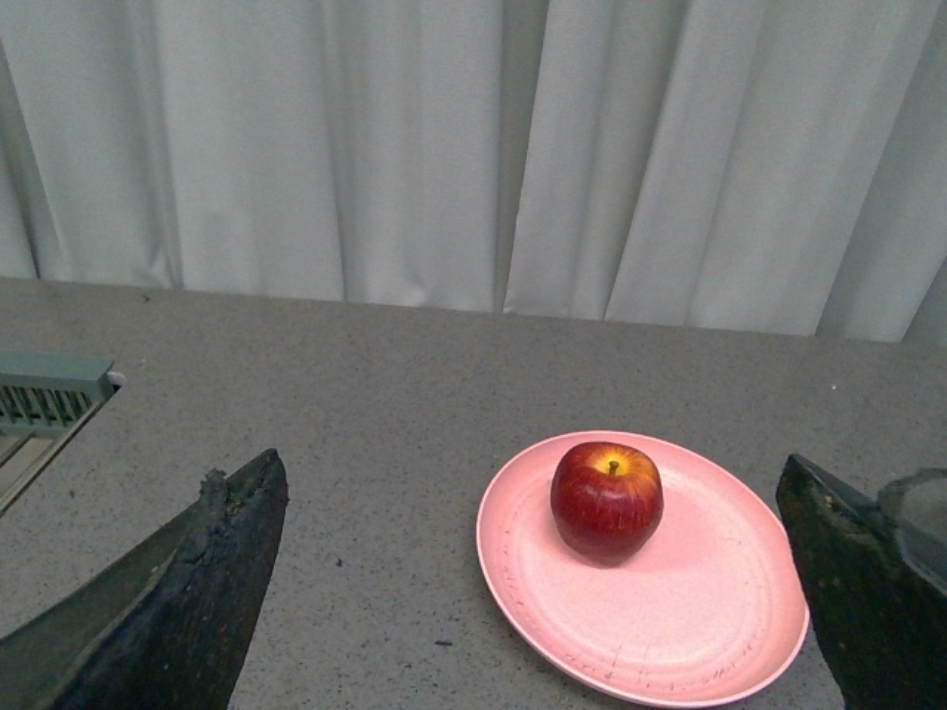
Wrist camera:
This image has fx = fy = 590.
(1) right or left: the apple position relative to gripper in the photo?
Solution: right
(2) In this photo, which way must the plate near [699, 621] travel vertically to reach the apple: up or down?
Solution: up
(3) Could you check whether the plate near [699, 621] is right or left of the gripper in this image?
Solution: right
